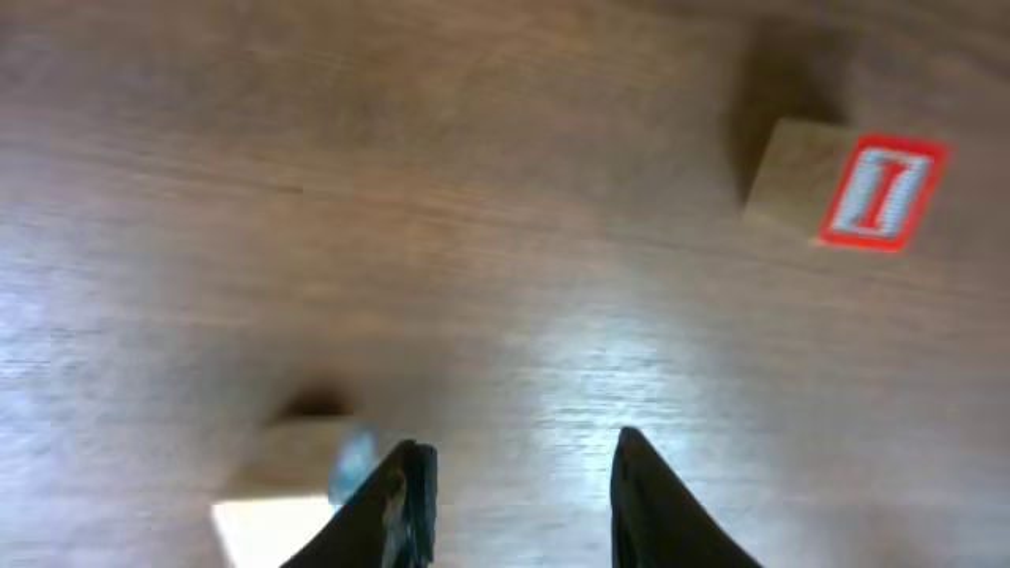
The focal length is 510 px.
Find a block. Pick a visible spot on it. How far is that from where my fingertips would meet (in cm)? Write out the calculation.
Where the fingertips would meet: pixel (500, 466), depth ~ 9.5 cm
Block: pixel (846, 180), depth ~ 13.0 cm
Ahead = object depth - fingertip depth = 13.0 - 9.5 = 3.5 cm
Right of the fingertips ~ 8.8 cm
Down from the fingertips ~ -6.0 cm
Total distance = sqrt(ahead**2 + right**2 + down**2) = sqrt(3.5**2 + 8.8**2 + (-6.0)**2) = 11.2 cm
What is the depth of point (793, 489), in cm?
22.2
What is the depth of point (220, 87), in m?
0.12
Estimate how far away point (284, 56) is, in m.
0.12
